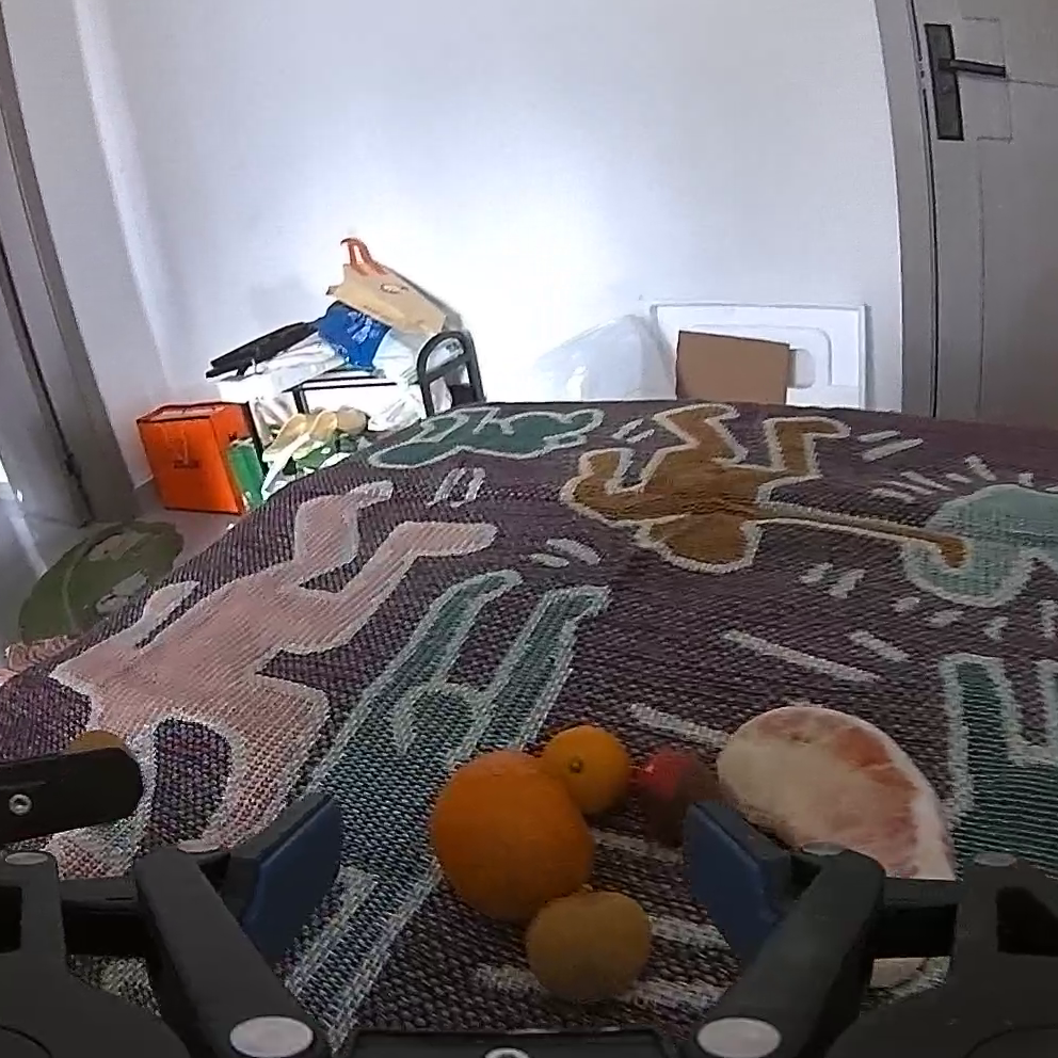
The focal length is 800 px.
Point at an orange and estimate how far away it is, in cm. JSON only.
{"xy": [512, 839], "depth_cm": 17.5}
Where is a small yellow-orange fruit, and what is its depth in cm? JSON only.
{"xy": [589, 946], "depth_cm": 16.0}
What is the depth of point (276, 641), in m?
0.317
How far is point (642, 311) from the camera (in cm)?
163.1
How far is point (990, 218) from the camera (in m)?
1.166
